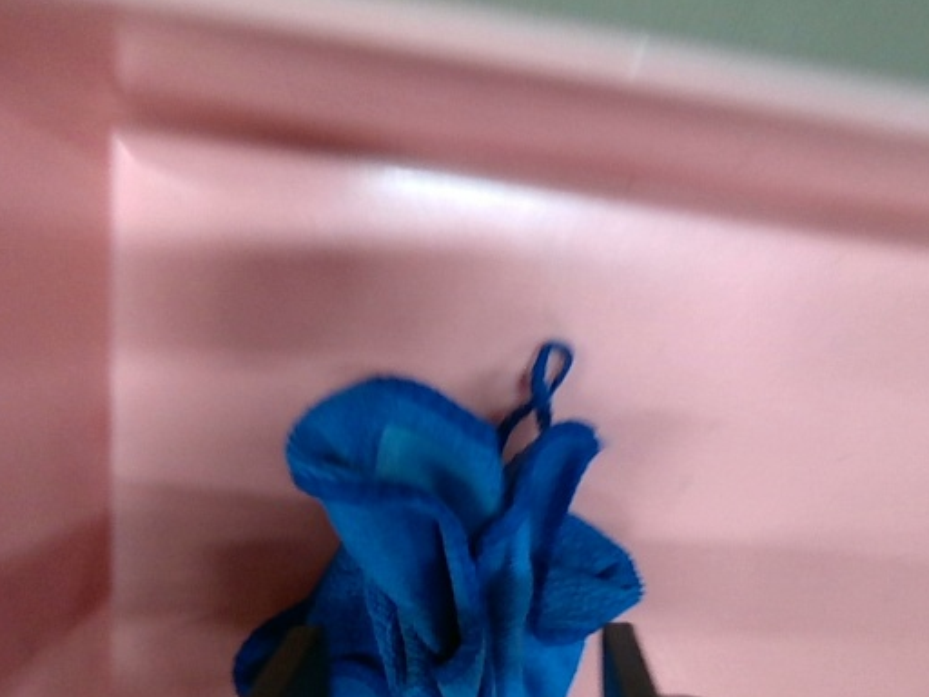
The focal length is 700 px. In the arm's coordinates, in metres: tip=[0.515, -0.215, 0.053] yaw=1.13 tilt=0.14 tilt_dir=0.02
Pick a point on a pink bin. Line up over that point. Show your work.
Pink bin: at (795, 432)
Where the gripper would land: (462, 638)
Error right in the image ≈ 0.104 m
Error up in the image ≈ 0.036 m
Image right, in the arm's axes = (cos(yaw), sin(yaw)) = (cos(1.13), sin(1.13)) = (0.427, 0.904)
Image up, in the arm's axes = (-sin(yaw), cos(yaw)) = (-0.904, 0.427)
Move = error right * image right + error up * image up = 0.104 * (0.427, 0.904) + 0.036 * (-0.904, 0.427) = (0.012, 0.109) m
Goal = tip + move = (0.515, -0.215) + (0.012, 0.109) = (0.527, -0.106) m
Distance to move = sqrt(0.012^2 + 0.109^2) = 0.110 m
Lined up before the move (within 0.02 m)? 0.110 >= 0.02, so no
